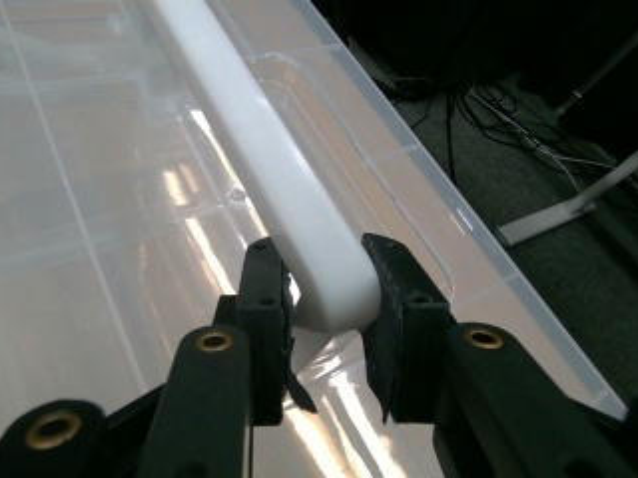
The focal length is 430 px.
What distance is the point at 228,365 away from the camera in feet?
0.206

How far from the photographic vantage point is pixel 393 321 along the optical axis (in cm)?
8.0

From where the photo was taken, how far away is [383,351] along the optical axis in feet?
0.277

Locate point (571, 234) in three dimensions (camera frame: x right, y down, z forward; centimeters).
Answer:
(85.8, -1.7, 153.9)

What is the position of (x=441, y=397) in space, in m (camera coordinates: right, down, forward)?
(0.021, 0.028, 0.077)

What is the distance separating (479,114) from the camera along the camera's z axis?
5.659 ft

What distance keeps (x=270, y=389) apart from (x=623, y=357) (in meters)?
1.566

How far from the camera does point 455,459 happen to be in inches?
2.77

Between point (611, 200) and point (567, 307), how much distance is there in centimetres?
61.5

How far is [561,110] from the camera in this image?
6.107 feet

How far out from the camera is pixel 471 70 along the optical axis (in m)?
1.652

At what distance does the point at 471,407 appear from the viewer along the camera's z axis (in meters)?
0.063

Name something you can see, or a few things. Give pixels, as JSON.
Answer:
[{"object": "white handle", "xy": [266, 158]}]

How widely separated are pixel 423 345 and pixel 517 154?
5.841 ft

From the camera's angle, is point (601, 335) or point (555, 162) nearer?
point (601, 335)

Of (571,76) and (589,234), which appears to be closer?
(589,234)

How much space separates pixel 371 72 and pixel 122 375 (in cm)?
157.8

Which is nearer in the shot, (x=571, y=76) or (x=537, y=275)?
(x=537, y=275)
